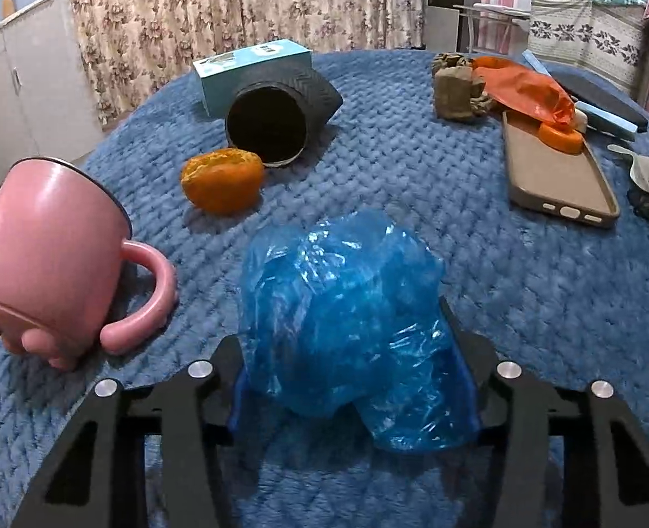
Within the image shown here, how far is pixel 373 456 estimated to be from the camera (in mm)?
93

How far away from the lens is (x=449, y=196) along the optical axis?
17.4 centimetres

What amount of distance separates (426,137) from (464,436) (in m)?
0.206

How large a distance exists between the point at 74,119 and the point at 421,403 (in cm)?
192.5

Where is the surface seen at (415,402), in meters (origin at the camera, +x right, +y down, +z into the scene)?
(0.024, 0.039, 0.086)

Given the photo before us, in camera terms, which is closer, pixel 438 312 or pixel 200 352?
pixel 438 312

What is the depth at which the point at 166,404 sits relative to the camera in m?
0.068

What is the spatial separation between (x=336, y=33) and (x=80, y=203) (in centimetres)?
274.5

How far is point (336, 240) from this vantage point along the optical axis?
0.091 meters

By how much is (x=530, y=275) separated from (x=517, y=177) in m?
0.077

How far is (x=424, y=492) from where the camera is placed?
83 mm

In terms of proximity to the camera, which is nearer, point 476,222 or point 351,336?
point 351,336

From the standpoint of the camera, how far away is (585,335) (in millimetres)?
105

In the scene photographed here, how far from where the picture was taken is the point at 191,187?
0.164m

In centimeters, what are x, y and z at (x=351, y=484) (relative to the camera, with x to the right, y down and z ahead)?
(0.7, 6.9, 8.8)

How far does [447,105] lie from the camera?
0.777ft

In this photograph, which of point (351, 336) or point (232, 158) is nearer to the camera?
point (351, 336)
